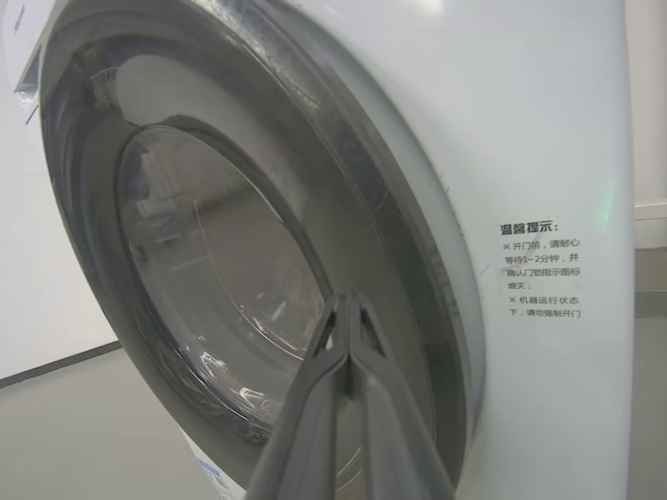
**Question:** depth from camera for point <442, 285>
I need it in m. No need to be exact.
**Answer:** 0.13 meters

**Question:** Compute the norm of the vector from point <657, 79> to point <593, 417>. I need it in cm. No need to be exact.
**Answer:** 84 centimeters

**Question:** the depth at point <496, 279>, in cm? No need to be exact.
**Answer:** 15 centimeters

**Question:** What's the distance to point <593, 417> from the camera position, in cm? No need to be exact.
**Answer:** 15 centimeters

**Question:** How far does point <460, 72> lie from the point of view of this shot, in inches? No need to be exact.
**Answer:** 5 inches

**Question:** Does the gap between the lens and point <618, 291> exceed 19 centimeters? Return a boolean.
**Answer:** false

